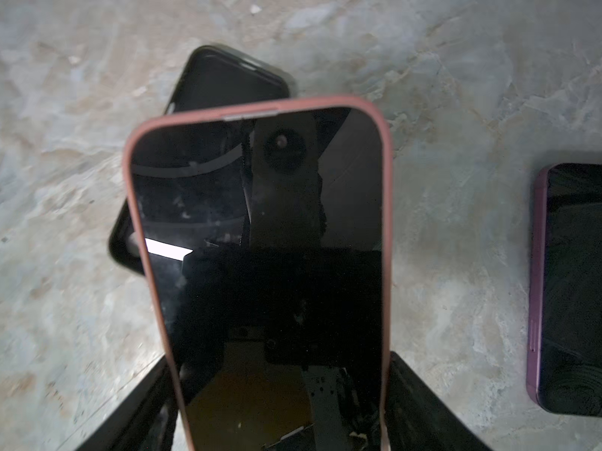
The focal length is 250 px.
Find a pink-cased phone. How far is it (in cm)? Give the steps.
Location: (541, 182)
Edge pixels: (530, 397), (544, 168)
Size in pixels = sqrt((544 - 530)^2 + (397 - 168)^2) = 229 px
True size: about 13.8 cm
Distance = focal length * true size / size in pixels = 250 * 13.8 / 229 = 15.1 cm
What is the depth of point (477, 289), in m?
0.17
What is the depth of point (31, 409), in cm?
17.8
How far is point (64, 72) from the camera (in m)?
0.18
